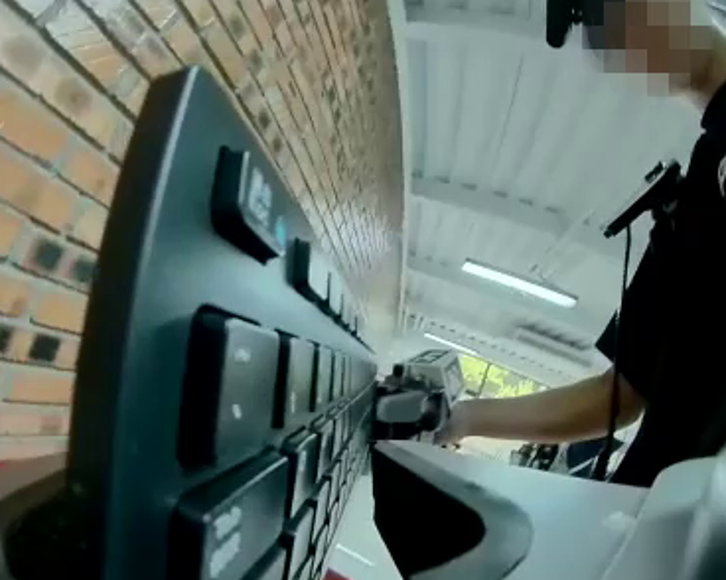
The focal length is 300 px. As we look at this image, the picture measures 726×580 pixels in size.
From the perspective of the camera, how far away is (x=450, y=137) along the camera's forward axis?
7.869 ft

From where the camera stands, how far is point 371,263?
6.799ft

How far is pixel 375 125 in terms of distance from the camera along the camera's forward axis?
129.4cm

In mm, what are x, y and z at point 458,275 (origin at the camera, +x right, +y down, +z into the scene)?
(1469, -228, 4748)

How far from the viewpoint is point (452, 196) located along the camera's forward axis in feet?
9.963

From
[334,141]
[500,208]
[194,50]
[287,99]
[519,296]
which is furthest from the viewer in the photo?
[519,296]

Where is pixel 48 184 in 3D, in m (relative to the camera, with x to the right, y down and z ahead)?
(-0.348, -0.135, 0.207)

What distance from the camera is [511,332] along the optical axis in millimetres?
6167

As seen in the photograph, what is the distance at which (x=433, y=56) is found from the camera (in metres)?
1.683

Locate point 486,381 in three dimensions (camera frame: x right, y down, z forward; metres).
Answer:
(2.584, 1.817, 6.141)

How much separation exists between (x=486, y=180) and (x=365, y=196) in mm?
1875

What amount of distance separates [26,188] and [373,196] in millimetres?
1519

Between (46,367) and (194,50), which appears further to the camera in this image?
(194,50)

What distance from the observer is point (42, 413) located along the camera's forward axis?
0.792ft

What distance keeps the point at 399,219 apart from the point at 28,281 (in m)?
2.623

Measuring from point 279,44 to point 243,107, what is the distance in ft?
0.624

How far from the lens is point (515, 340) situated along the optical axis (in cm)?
627.5

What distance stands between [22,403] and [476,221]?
3604 millimetres

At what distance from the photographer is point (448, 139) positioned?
2422mm

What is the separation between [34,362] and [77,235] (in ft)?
0.621

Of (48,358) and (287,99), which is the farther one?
(287,99)

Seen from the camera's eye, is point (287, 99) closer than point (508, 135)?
Yes

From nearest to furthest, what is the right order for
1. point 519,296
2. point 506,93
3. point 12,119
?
1. point 12,119
2. point 506,93
3. point 519,296
